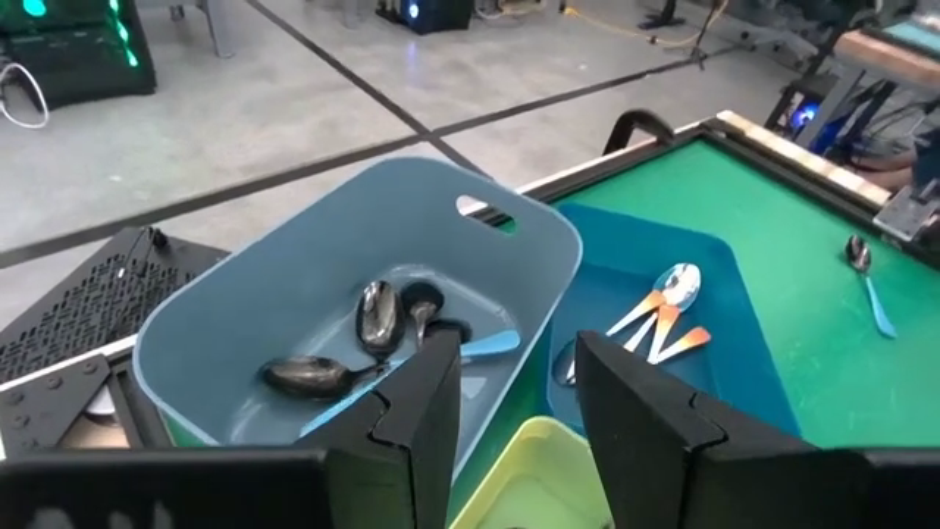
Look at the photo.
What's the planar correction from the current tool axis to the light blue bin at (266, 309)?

6.1 inches to the left, 3.3 inches down

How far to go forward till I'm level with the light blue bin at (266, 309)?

8.0 inches

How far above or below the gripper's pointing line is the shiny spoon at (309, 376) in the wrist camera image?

5.3 inches down

